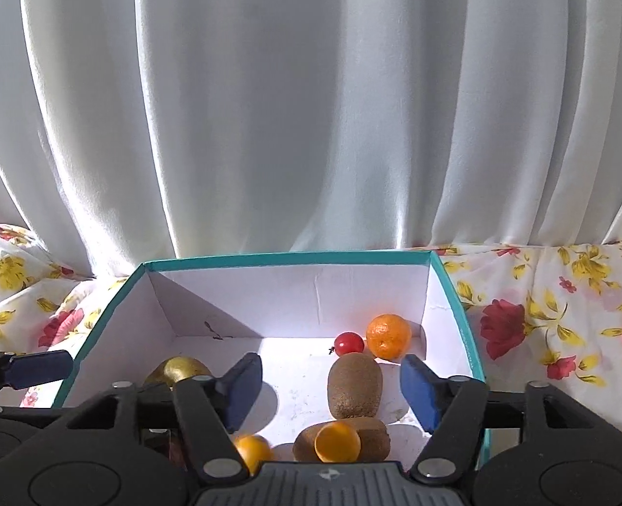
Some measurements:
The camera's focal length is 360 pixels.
**Depth estimate for the spot at (204, 213), please. I need it in centimetres. Leave out the unit.**
45.0

**From where this photo was taken, how far away is the spot at (99, 354) (centimetres)? Leave out the unit.**
27.0

**Taking 20 cm as the threshold, is the spot at (46, 137) beyond it from the camera?**
Yes

**Quick sanity check: the spot at (390, 136) more than 30 cm out from the camera?**
Yes

**What is the Euclidean distance between the spot at (376, 179) and the spot at (99, 354) (centimetres)? Leave out the unit.**
35.6

**Give the depth of the spot at (498, 268) relative to the camera. I need it in centimetres. Leave out the unit.**
43.9

**Tell me the distance from the viewpoint to the spot at (376, 179). I need it in centimetres. Leave out the unit.**
43.1

